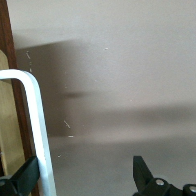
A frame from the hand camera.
Prompt: How far is the white handle at (x=39, y=122) from the surface at (x=98, y=90)? Roughly is fine.
Response: 15 cm

Prompt: How much extra depth does the surface at (x=136, y=90) have over the white handle at (x=39, y=122)? Roughly is fine.
Response: 13 cm

Prompt: How much farther off is the surface at (x=98, y=90) than the surface at (x=19, y=164)? Roughly is fine.
Response: 12 cm

Prompt: Please tell me the depth of the surface at (x=195, y=107) as seen from the camera. Roughly is fine.
Response: 26 cm

Prompt: What is the Euclidean distance between the surface at (x=87, y=69) and the surface at (x=191, y=17)? Roughly is fine.
Response: 18 cm

Prompt: How far is the surface at (x=194, y=99) from where the picture was taken? Roughly is fine.
Response: 26 cm

Prompt: Is the surface at (x=87, y=69) nearer than 70 cm to the camera or not? Return a boolean.
Response: true

